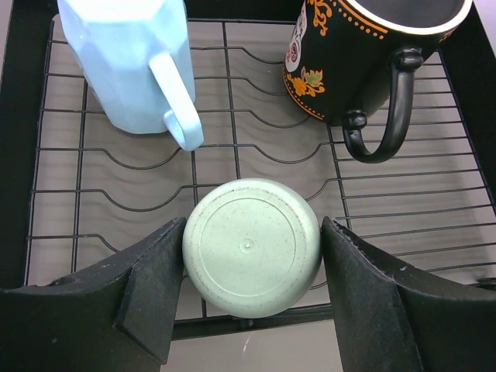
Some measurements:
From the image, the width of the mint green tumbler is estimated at 6 cm.
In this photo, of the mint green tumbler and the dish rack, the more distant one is the dish rack.
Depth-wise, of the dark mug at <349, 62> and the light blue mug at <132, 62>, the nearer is the light blue mug.
